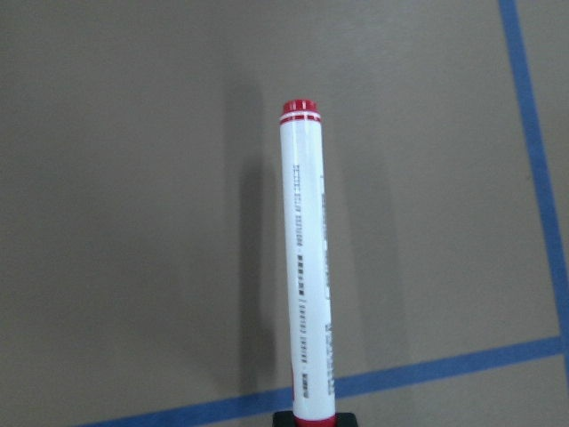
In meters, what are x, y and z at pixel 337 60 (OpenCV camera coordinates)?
(0.024, -0.071, 0.189)

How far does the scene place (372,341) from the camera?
0.608 feet

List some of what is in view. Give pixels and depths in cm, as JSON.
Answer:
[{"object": "red pen", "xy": [307, 267], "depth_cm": 13.3}]

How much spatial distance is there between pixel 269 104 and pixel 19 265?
125mm

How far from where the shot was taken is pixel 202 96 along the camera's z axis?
180 millimetres

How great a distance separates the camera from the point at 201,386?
0.176 meters

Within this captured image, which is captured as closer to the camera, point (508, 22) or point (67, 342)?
point (67, 342)

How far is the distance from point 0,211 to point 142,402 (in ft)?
0.323

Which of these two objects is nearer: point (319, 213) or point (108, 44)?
point (319, 213)

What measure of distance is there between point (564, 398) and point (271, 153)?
0.594 ft

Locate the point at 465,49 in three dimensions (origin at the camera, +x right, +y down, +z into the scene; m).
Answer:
(0.087, -0.080, 0.198)

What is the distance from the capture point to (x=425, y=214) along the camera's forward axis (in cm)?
19.2

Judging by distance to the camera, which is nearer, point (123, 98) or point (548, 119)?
point (123, 98)

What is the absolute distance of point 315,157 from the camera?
13.7 centimetres

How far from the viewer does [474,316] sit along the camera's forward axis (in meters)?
0.193

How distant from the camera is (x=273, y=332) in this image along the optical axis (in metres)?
0.181

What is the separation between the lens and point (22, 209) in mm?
170
